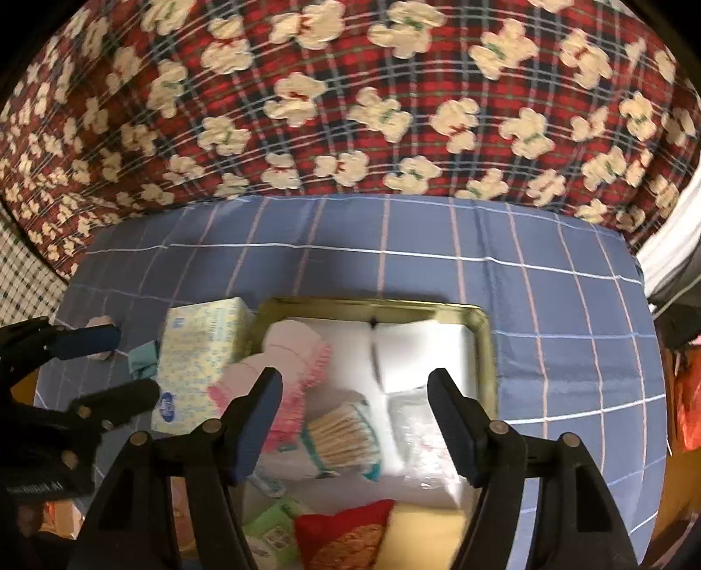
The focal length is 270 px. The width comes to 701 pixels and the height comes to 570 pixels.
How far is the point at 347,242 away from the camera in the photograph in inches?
12.56

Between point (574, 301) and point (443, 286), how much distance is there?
0.588 feet

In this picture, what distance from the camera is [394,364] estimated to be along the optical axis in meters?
0.231

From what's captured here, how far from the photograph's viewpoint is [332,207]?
353 millimetres

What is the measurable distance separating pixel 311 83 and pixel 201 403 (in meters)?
0.326

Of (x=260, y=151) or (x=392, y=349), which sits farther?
(x=260, y=151)

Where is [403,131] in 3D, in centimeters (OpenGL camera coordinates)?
(6.0, 20.4, -27.3)

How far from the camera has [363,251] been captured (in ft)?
1.019

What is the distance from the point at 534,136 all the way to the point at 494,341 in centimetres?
25.6

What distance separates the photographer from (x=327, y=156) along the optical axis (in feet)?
1.037

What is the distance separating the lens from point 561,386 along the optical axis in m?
0.206

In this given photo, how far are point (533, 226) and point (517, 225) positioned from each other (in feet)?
0.094

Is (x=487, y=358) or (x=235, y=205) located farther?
(x=235, y=205)

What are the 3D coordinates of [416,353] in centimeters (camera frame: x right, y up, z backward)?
(5.6, -4.6, -23.3)

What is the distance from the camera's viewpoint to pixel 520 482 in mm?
47

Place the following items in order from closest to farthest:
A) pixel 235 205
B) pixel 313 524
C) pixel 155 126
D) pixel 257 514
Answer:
pixel 313 524 → pixel 257 514 → pixel 155 126 → pixel 235 205

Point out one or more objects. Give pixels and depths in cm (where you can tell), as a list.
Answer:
- clear packet [421,443]
- gold-rimmed tray [485,323]: 20.2 cm
- green packet [271,531]
- red pouch [346,535]
- red plaid bear-print cover [350,97]: 23.3 cm

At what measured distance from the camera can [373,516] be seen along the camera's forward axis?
0.145 m
